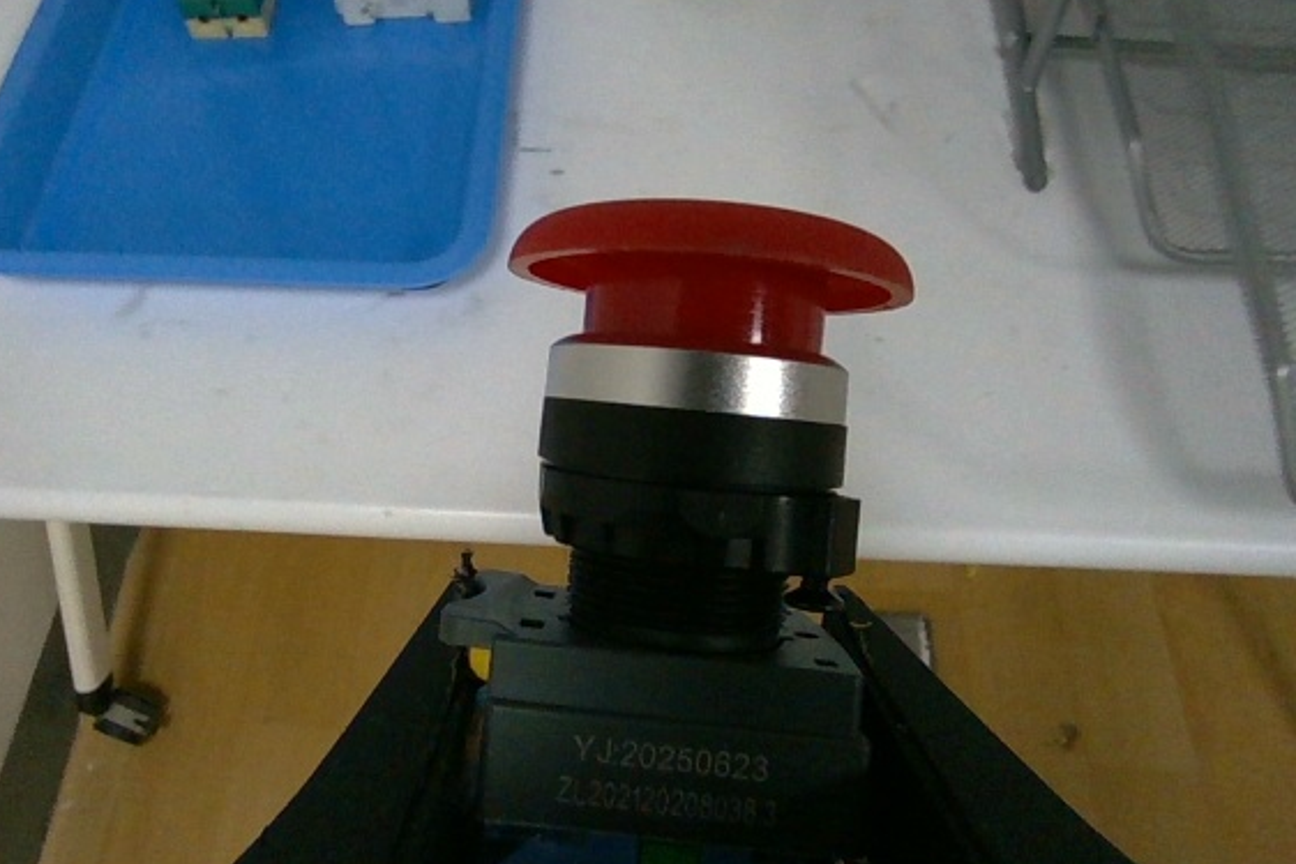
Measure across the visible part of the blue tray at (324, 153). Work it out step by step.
True span ≈ 26.6 cm
Edges: (18, 51), (511, 68)
Span in pixels = √((511 - 18)² + (68 - 51)²) = 493 px
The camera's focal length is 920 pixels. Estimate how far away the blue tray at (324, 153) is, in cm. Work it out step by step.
Depth = focal length × true span / span in pixels = 920 × 26.6 / 493 = 49.6 cm
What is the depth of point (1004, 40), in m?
0.493
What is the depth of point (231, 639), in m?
1.120
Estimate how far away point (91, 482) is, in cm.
40.6
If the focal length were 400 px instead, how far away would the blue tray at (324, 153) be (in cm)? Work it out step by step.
Depth = focal length × true span / span in pixels = 400 × 26.6 / 493 = 21.6 cm
